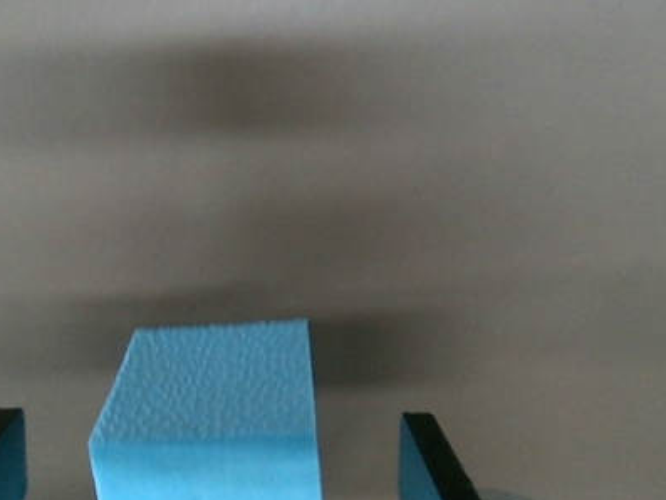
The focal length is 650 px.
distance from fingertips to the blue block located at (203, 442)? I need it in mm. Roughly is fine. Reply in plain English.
Approximately 15 mm.
